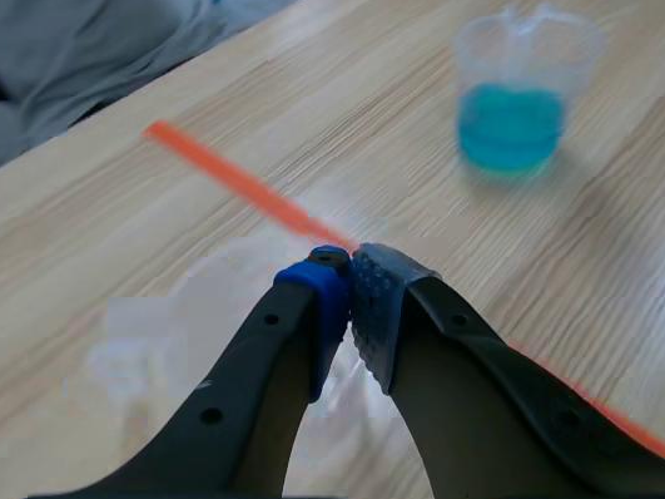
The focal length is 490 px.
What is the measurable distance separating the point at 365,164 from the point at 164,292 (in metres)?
0.177

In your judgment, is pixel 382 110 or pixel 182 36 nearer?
pixel 382 110

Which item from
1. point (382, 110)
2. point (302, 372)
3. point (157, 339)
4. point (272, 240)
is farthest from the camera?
point (382, 110)

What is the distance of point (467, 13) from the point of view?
0.521 m

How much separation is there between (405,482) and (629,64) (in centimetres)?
41.4

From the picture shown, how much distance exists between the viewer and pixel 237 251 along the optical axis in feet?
1.117

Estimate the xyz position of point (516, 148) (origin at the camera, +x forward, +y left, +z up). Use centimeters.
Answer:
(35.7, -13.2, 7.2)

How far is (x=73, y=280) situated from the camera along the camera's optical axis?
335 millimetres

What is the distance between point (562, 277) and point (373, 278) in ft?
0.806

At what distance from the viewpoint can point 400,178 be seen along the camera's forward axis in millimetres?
373

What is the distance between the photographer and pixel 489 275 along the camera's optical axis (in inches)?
12.35

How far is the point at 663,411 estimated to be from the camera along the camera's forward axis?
0.835 feet

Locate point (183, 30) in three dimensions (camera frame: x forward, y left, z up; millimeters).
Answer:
(742, 229, 337)

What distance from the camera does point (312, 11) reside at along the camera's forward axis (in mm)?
546

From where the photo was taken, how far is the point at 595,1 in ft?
1.695

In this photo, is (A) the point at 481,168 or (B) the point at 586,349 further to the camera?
(A) the point at 481,168

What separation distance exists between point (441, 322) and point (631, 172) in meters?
0.351

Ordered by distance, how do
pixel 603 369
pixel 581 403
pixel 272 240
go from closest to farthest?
pixel 581 403, pixel 603 369, pixel 272 240

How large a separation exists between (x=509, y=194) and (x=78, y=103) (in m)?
0.635

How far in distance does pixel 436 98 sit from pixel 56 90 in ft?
1.906

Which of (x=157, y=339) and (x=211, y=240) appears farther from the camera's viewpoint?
(x=211, y=240)

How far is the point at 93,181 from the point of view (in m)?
0.399

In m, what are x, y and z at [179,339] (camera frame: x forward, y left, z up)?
(0.300, 0.094, -0.055)
